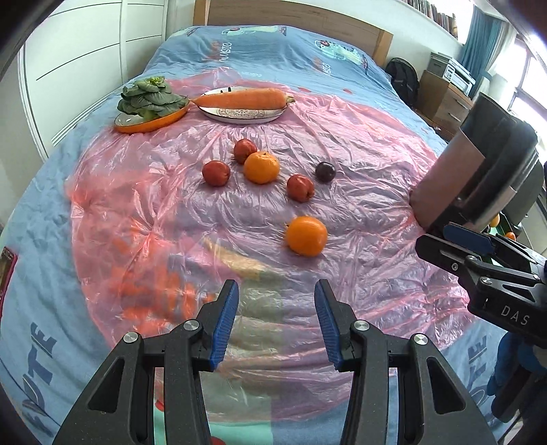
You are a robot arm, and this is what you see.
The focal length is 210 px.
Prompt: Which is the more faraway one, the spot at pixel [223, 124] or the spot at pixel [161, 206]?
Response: spot at pixel [223, 124]

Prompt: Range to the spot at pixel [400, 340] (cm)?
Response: 6.7

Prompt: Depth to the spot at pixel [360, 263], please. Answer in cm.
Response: 20.8

